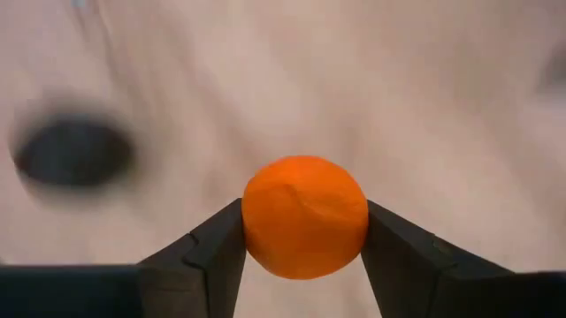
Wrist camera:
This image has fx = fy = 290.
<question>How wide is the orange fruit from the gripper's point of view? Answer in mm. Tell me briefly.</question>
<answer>The orange fruit measures 38 millimeters across.</answer>
